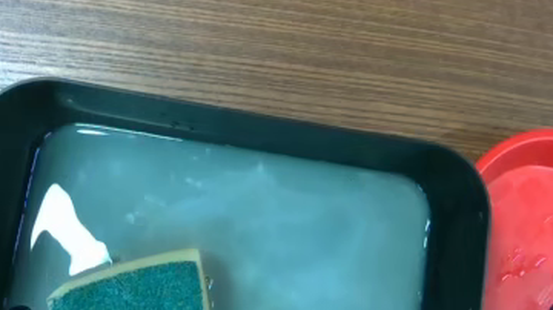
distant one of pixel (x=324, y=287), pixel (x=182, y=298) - pixel (x=324, y=287)
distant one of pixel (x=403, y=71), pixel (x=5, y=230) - pixel (x=403, y=71)
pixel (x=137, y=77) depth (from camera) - 22.4 centimetres
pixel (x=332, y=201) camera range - 21.7 centimetres
